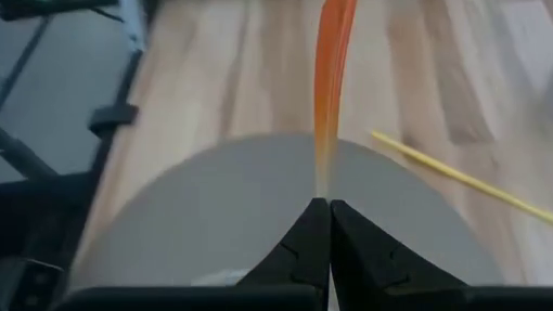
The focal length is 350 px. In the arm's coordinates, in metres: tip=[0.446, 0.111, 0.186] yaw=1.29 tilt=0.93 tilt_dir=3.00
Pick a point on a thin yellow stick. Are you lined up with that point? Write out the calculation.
Thin yellow stick: pixel (549, 217)
Spot straight below the gripper: (353, 307)
Gap right in the image: about 0.156 m
Gap up in the image: about 0.061 m
Image right, in the arm's axes = (cos(yaw), sin(yaw)) = (cos(1.29), sin(1.29)) = (0.277, 0.961)
Image up, in the arm's axes = (-sin(yaw), cos(yaw)) = (-0.961, 0.277)
Move = gap right * image right + gap up * image up = 0.156 * (0.277, 0.961) + 0.061 * (-0.961, 0.277) = (-0.015, 0.167) m
New position = tip + move = (0.446, 0.111) + (-0.015, 0.167) = (0.431, 0.278) m
Length of the move = sqrt((-0.015)^2 + 0.167^2) = 0.168 m
Lined up (within 0.02 m)? 0.168 >= 0.02, so no
